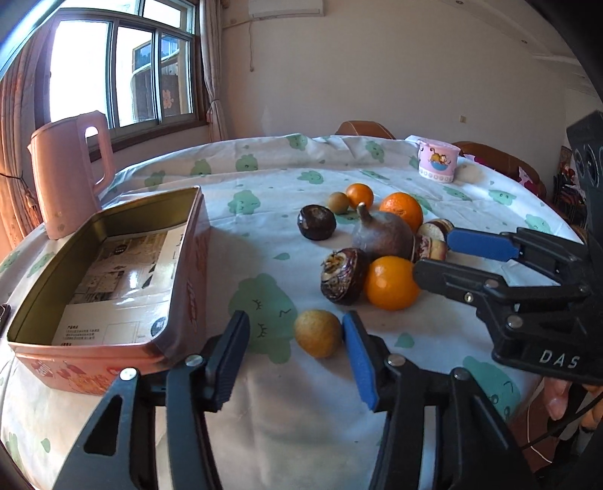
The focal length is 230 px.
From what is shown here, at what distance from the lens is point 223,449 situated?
73 mm

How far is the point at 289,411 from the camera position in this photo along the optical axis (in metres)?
0.091

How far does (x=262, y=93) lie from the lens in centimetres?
202.5

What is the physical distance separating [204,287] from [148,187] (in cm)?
33.3

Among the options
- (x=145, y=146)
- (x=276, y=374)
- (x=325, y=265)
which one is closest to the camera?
(x=276, y=374)

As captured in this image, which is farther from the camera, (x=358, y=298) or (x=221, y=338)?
(x=358, y=298)

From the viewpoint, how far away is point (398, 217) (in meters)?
0.161

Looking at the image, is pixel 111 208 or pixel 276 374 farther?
pixel 111 208

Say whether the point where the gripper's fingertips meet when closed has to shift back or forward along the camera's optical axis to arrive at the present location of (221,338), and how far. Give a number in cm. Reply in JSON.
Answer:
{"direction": "back", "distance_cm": 4.0}

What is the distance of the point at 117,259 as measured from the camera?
0.638ft

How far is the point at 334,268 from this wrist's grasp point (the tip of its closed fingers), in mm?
39

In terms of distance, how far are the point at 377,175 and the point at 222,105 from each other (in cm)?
235.5

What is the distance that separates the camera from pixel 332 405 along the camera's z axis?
0.306ft

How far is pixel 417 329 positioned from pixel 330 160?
39.5 cm

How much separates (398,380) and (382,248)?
0.351 feet

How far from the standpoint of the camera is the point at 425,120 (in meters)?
1.974

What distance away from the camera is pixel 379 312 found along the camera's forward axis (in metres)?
0.140

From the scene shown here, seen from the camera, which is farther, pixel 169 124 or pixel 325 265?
pixel 169 124

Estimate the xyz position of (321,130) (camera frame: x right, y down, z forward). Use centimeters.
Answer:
(28.8, -140.0, 223.9)

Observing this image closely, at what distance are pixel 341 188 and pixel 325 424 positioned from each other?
316 millimetres

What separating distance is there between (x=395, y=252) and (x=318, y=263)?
0.062m

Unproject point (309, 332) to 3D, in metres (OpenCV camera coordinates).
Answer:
(0.007, 0.036, 0.109)

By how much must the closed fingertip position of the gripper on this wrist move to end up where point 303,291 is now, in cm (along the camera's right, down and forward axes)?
(0.6, -1.2, 2.8)

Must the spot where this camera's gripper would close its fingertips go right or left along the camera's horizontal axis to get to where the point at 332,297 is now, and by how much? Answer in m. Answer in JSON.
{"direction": "right", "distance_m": 0.023}

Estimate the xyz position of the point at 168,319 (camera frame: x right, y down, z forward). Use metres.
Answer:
(-0.053, 0.026, 0.084)

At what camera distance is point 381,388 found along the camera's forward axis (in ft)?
0.204

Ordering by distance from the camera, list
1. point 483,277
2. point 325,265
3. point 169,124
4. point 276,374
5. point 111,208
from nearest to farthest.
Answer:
point 483,277 → point 276,374 → point 325,265 → point 111,208 → point 169,124
